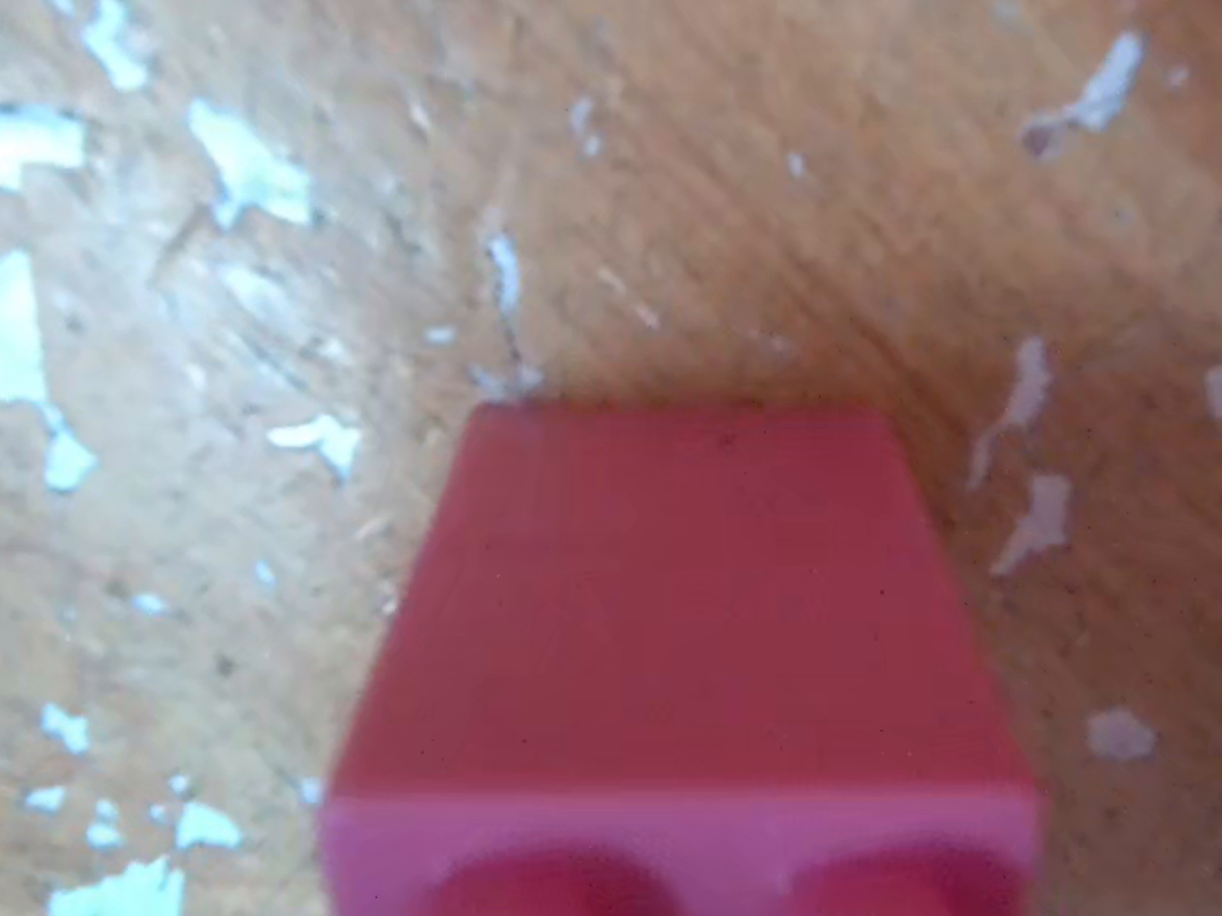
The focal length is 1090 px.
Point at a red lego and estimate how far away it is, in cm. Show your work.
Pixel: (677, 795)
Edges: (330, 886), (1028, 886)
Size in the image = 1028 - 330 = 698 px
Physical size ≈ 3.1 cm
Distance = focal length * physical size / size in the image = 1090 * 3.1 / 698 = 4.8 cm
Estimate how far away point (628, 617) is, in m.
0.059
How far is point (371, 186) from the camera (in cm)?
7.5
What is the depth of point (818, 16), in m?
0.072
